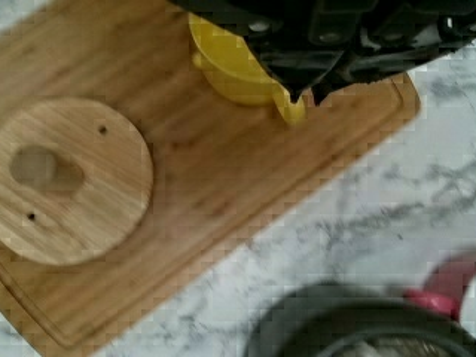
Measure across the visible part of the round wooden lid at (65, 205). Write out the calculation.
Real size ≈ 13.8 cm
Edge pixels: (65, 98), (65, 264)
Apparent size = 264 − 98 = 166 px
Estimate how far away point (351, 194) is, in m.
0.423
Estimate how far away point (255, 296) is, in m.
0.409
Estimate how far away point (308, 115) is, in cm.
42.2
